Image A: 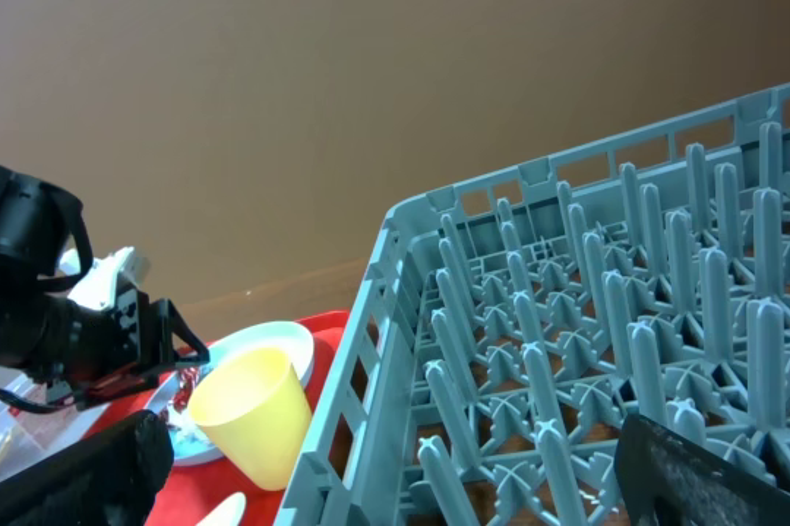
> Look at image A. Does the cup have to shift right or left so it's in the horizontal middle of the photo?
right
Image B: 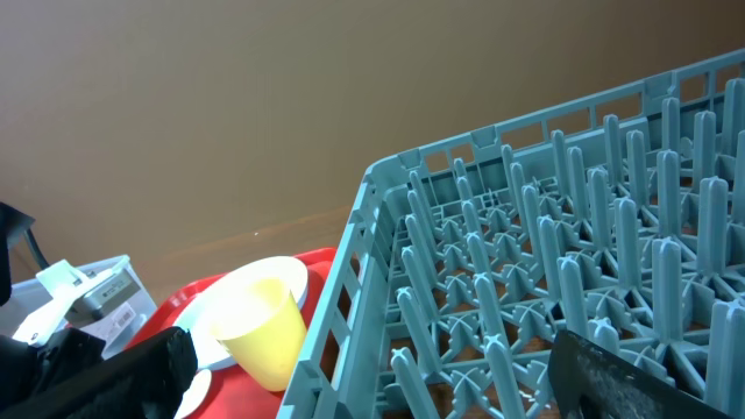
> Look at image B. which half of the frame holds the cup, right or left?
left
